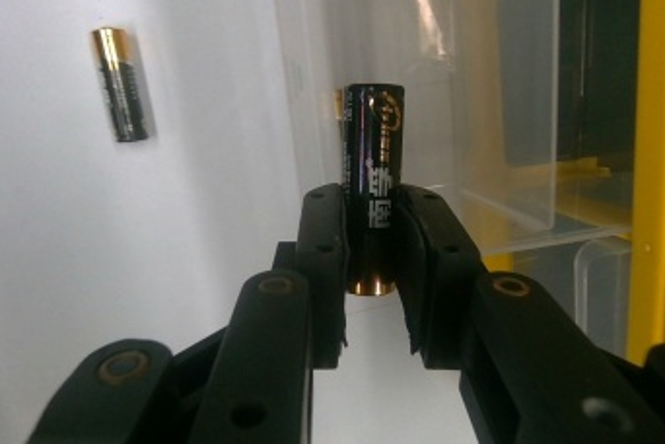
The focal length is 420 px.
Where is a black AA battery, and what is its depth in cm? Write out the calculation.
Position in the image: (372, 117)
Edge pixels: (373, 84), (373, 295)
Size in the image = 295 - 84 = 211 px
Actual size ~ 5.2 cm
Depth = focal length * actual size / size in the image = 420 * 5.2 / 211 = 10.4 cm
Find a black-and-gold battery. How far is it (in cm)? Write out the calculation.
Position in the image: (107, 37)
Edge pixels: (107, 28), (132, 141)
Size in the image = sqrt((132 - 107)**2 + (141 - 28)**2) = 116 px
Actual size ~ 4.8 cm
Depth = focal length * actual size / size in the image = 420 * 4.8 / 116 = 17.4 cm
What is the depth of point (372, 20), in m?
0.210
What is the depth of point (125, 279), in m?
0.220
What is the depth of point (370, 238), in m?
0.102
